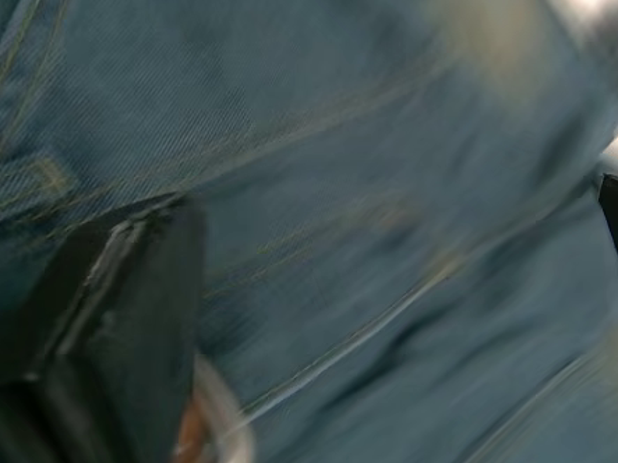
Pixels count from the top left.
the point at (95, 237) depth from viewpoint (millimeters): 76
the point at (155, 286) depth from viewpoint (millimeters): 75
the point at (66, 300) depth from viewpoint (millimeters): 65
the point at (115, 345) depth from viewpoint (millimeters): 65
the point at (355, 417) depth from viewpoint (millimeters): 191
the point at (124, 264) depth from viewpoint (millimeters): 71
